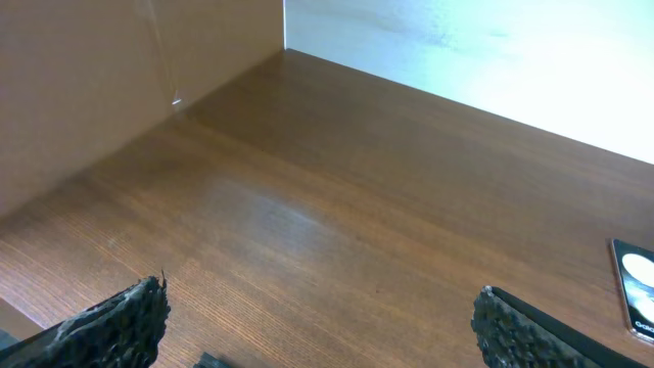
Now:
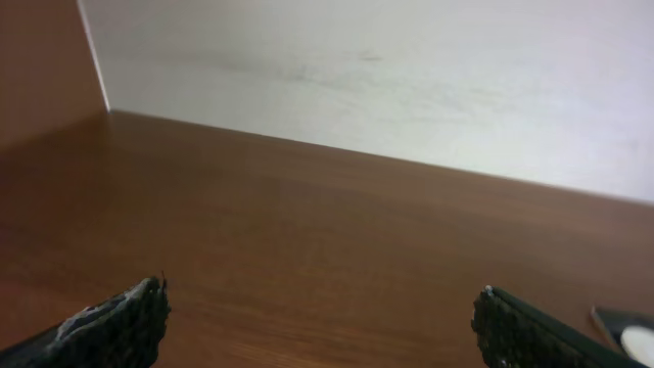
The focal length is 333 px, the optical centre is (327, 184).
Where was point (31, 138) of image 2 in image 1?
[249, 69]
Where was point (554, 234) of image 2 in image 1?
[612, 194]
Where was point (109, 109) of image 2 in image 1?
[286, 48]
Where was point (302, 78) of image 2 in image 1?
[440, 43]
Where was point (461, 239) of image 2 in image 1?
[536, 184]
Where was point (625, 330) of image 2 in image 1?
[627, 255]
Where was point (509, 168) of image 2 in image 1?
[597, 138]
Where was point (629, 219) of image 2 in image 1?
out of view
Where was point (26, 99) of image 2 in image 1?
[250, 42]
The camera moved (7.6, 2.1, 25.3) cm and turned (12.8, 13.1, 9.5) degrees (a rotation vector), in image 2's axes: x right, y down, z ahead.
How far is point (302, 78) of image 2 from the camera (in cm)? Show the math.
Match in image 1: (440, 43)
Lens distortion: small
Without the rotation = (440, 43) rotated by (-12.8, -13.1, -9.5) degrees = (339, 119)
Parallax in y = 119 − 78 = 41 px
Pixels from centre = 119 − 184 = -65 px
Depth = (focal length × move down − pixels from centre × move ahead) ÷ parallax = (333 × 2.1 − (-65) × 25.3) ÷ 41 = (699.3 − (-1644.5)) ÷ 41 = 2343.8 ÷ 41 = 57.2 cm
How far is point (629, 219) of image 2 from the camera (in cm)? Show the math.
Match in image 1: out of view, so can't triangulate
Estimated depth ≈ 52.0 cm
